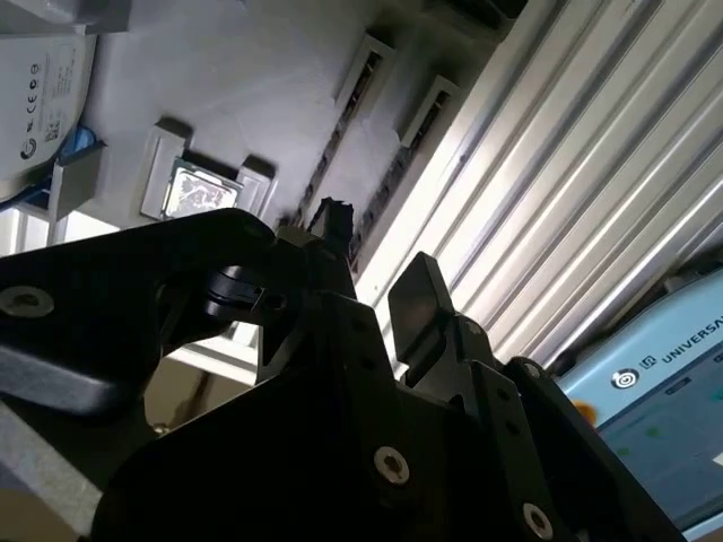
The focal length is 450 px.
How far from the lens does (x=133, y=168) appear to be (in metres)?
0.244

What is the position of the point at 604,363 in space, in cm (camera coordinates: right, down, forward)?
(15.8, 6.0, 28.6)

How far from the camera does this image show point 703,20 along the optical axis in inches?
8.44

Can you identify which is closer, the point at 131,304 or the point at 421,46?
the point at 131,304

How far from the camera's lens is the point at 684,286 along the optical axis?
26.6cm

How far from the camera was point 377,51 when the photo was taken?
0.195 meters

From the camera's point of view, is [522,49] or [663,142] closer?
[522,49]

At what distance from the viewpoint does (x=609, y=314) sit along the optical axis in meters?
0.304

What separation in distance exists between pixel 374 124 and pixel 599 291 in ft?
0.612

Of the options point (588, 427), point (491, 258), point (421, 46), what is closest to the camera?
point (588, 427)

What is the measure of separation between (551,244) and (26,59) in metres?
0.277

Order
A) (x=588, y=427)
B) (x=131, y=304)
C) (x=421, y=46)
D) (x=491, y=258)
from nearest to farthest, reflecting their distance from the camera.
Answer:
(x=131, y=304) → (x=588, y=427) → (x=421, y=46) → (x=491, y=258)

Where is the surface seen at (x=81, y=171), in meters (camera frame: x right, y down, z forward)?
(-0.142, -0.051, 0.226)

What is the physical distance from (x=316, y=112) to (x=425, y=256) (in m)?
0.121

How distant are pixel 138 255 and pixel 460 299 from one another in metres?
0.241

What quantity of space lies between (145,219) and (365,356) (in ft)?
0.700

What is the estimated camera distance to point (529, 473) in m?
0.072

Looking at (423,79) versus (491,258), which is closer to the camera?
(423,79)

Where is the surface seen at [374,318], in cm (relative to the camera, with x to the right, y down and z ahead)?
(0.3, 1.0, 9.5)

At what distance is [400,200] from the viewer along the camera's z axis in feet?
0.842

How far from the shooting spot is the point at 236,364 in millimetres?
328

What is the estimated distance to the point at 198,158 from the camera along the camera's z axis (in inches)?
9.48

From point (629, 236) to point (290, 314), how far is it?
25.1 centimetres
